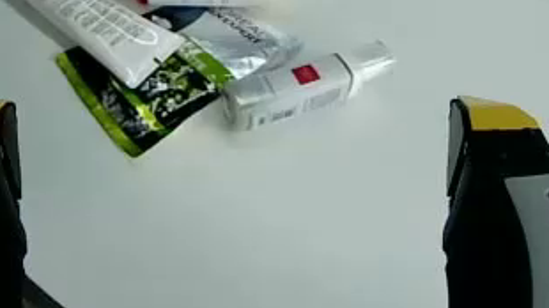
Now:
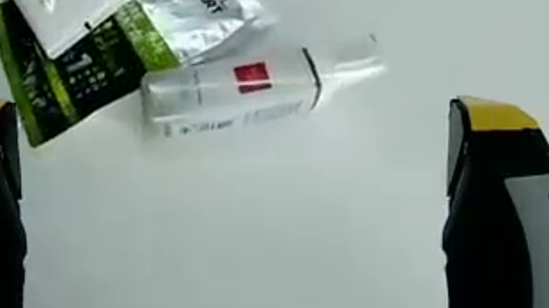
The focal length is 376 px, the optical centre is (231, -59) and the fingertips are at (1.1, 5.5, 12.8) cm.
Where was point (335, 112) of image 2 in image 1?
[365, 96]
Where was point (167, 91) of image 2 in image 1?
[246, 90]
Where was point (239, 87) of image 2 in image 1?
[299, 81]
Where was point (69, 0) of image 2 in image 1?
[137, 42]
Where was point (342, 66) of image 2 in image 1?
[365, 63]
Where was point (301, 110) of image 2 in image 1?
[341, 97]
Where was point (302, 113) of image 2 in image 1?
[342, 99]
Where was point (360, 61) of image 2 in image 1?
[377, 58]
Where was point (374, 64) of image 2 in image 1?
[387, 59]
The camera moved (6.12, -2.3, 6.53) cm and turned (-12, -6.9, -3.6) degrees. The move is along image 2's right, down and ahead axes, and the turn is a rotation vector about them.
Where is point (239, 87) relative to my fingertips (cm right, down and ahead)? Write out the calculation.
Match in image 1: (299, 81)
Lens distortion: small
Corrected for the turn = (299, 81) rotated by (12, 6.9, 3.6) degrees = (336, 4)
Shift in x = 336 - 239 = 97 px
Pixels from centre = 336 - 231 = 105 px
Depth = (focal length · move right - pixels from centre · move ahead) / shift = (376 · 6.12 - 105 · 6.53) / 97 = (2301.12 - 685.65) / 97 = 1615.47 / 97 = 16.7 cm
Right of the camera ≈ 0.4 cm
Down from the camera ≈ 6.8 cm
Offset = (right, down, depth) - fingertips = (0.4, 6.8, 16.7) - (1.1, 5.5, 12.8) = (-0.7, 1.3, 3.9) cm
Between the fingers? no
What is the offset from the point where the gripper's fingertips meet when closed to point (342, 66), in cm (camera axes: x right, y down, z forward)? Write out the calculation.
Match in image 1: (365, 63)
Lens distortion: significant, but it mostly cancels in the depth
Corrected for the turn = (365, 63) rotated by (12, 6.9, 3.6) degrees = (405, -6)
Shift in y = -6 - 66 = -72 px
Pixels from centre = -6 - (-59) = 53 px
Depth = (focal length · move down - pixels from centre · move ahead) / shift = (376 · (-2.3) - 53 · 6.53) / (-72) = (-864.8 - 346.09) / (-72) = -1210.89 / (-72) = 16.8 cm
Right of the camera ≈ 5.3 cm
Down from the camera ≈ 6.0 cm
Offset = (right, down, depth) - fingertips = (5.3, 6.0, 16.8) - (1.1, 5.5, 12.8) = (4.2, 0.5, 4.0) cm
Between the fingers? no
